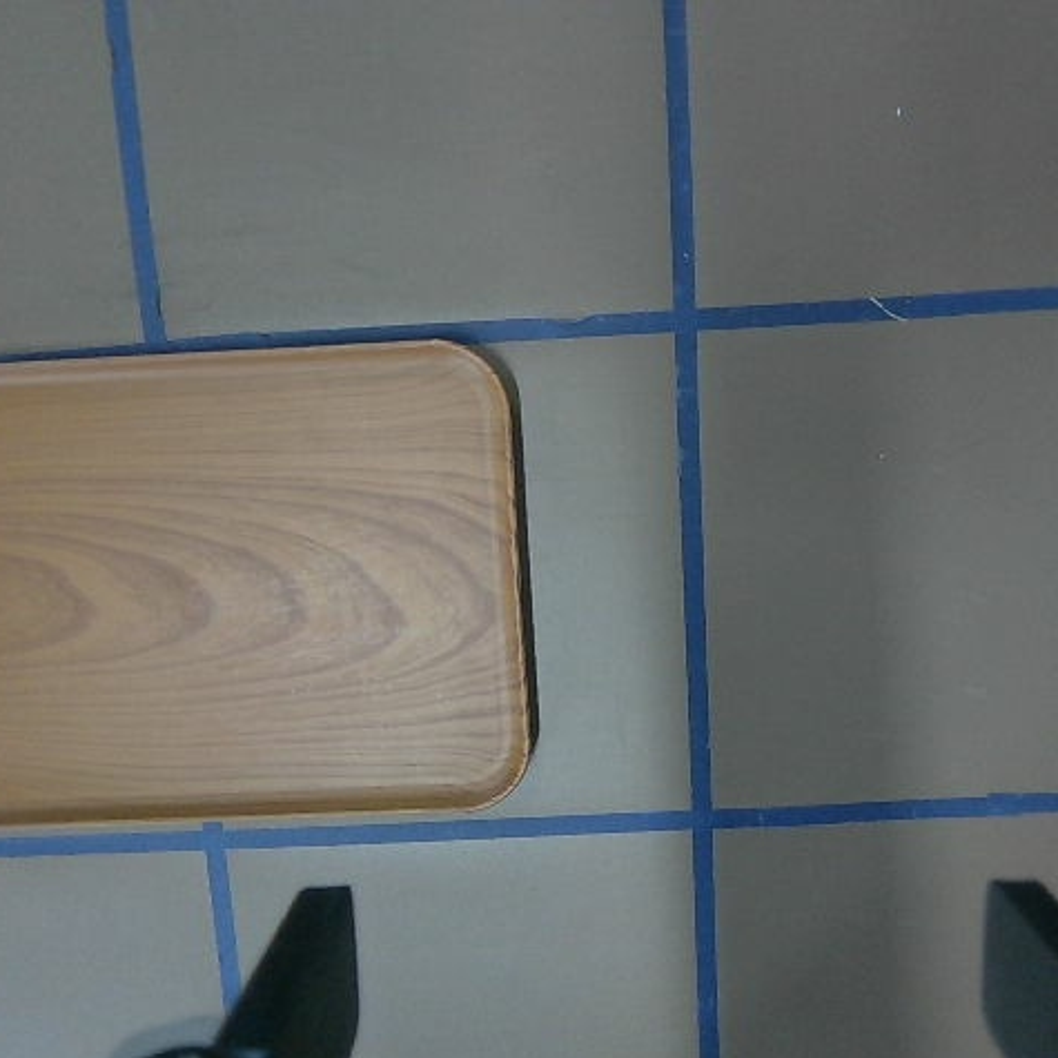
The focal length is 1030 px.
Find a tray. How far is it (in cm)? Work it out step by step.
Location: (188, 580)
Endpoints: (185, 358), (207, 819)
Size in pixels = sqrt((207 - 185)**2 + (819 - 358)**2) = 462 px
Physical size ~ 22.5 cm
Depth = focal length * physical size / size in pixels = 1030 * 22.5 / 462 = 50.2 cm
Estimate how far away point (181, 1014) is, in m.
0.532
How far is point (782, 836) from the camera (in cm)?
51.0
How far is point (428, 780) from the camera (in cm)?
50.7
